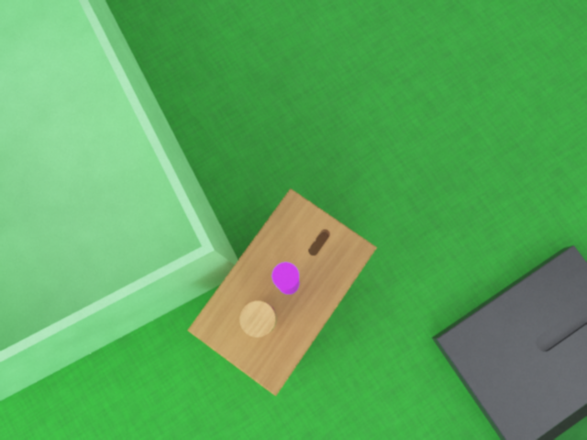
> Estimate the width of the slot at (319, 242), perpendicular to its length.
About 5mm
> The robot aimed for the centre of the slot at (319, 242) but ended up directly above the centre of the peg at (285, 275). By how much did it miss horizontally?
About 26mm
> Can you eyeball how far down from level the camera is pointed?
About 79°
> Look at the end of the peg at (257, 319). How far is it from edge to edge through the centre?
About 16mm
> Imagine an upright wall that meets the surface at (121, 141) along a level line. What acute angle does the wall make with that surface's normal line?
About 0°
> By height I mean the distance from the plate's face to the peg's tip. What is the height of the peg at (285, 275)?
About 56mm
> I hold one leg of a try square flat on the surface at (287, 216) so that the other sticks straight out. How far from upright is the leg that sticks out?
About 0°
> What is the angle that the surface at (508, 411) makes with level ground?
About 0°
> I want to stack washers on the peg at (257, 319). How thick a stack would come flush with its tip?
About 24mm
